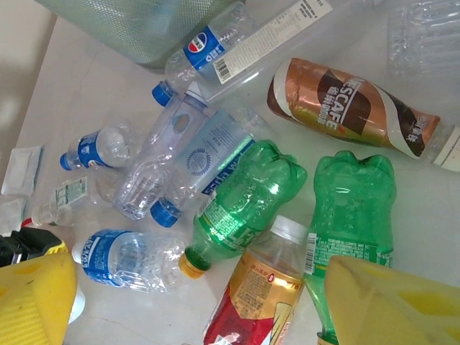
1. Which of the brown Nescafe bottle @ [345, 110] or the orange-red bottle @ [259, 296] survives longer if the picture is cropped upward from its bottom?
The brown Nescafe bottle
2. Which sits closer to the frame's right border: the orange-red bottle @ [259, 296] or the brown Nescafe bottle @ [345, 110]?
The brown Nescafe bottle
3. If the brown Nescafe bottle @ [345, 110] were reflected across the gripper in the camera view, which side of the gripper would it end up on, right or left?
Left
